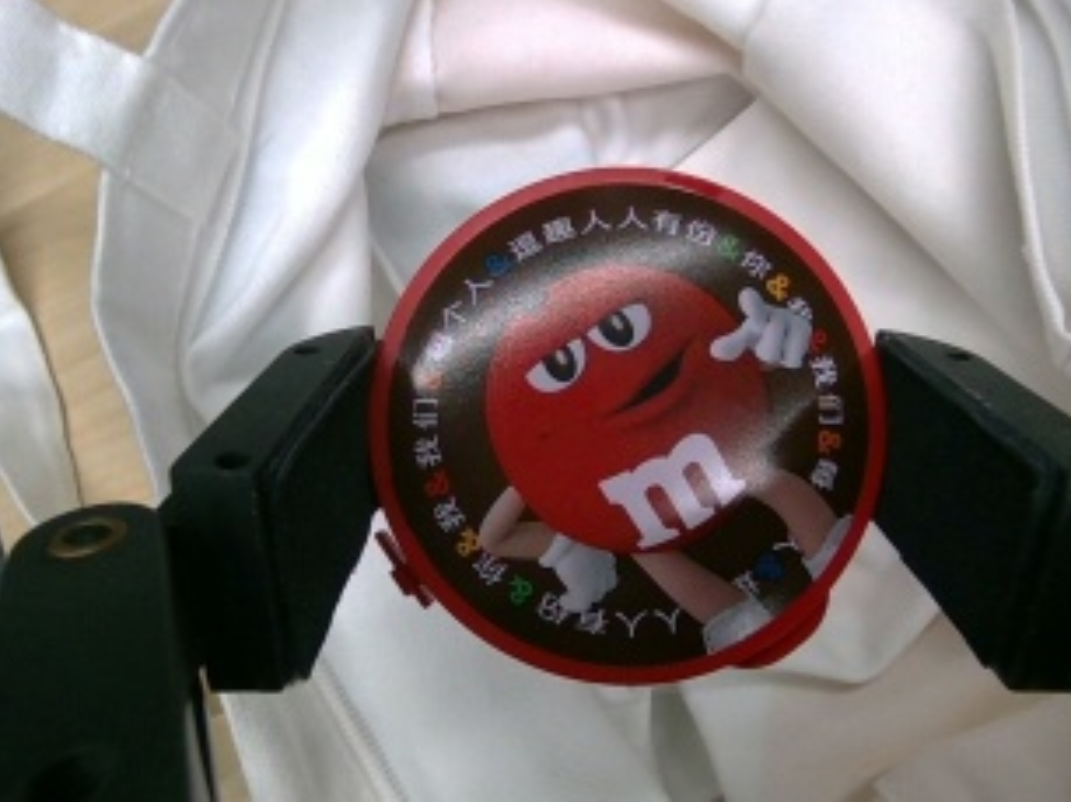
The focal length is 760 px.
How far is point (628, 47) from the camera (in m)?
0.220
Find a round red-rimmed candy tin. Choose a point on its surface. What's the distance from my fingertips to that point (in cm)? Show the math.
Where the fingertips would meet: at (641, 395), depth ≈ 11.2 cm
Round red-rimmed candy tin: at (628, 390), depth ≈ 8.0 cm
Ahead = object depth - fingertip depth = 8.0 - 11.2 = -3.2 cm
Right of the fingertips ≈ -0.4 cm
Down from the fingertips ≈ -0.1 cm
Straight-line distance = √(ahead² + right² + down²) = √((-3.2)² + (-0.4)² + (-0.1)²) = 3.2 cm
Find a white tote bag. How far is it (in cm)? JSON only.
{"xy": [992, 120], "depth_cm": 19.0}
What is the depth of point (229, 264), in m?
0.182
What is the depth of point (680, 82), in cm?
23.4
